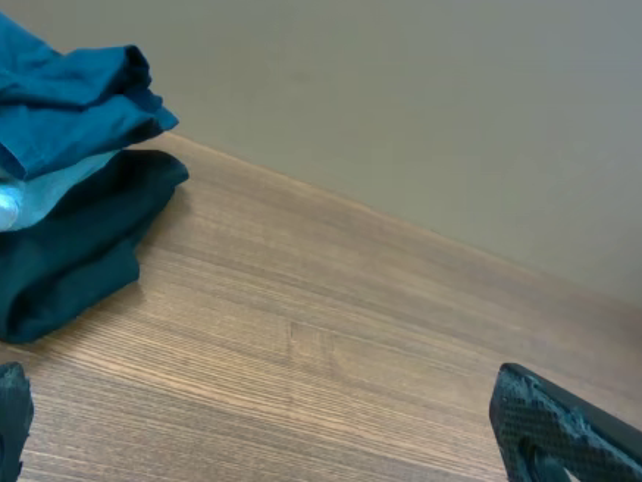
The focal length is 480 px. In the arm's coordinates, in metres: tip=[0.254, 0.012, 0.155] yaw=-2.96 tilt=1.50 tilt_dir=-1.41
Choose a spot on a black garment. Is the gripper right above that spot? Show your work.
Black garment: at (5, 284)
Going straight down, the gripper lands: below the picture
Gap right in the picture ~ -0.097 m
Gap up in the picture ~ 0.134 m
Picture right, in the arm's axes = (cos(yaw), sin(yaw)) = (cos(-2.96), sin(-2.96)) = (-0.984, -0.181)
Picture up, in the arm's axes = (-sin(yaw), cos(yaw)) = (0.181, -0.984)
Move = gap right * picture right + gap up * picture up = -0.097 * (-0.984, -0.181) + 0.134 * (0.181, -0.984) = (0.120, -0.114) m
Target = tip + move = (0.254, 0.012) + (0.120, -0.114) = (0.374, -0.102) m
Length of the move = sqrt(0.120**2 + (-0.114)**2) = 0.166 m
Lined up (within 0.02 m)? 0.166 >= 0.02, so no
